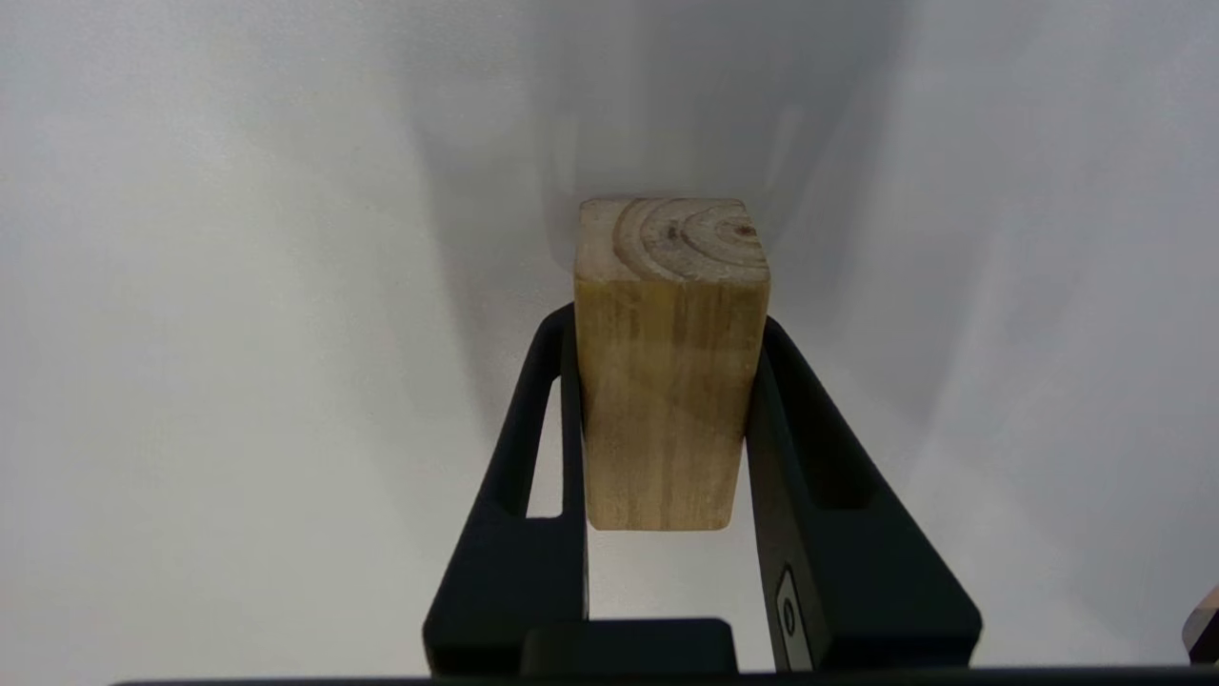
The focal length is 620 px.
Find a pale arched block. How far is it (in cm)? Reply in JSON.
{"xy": [671, 381], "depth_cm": 9.8}
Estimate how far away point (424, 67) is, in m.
0.10
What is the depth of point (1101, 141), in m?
0.11
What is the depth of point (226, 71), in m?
0.10
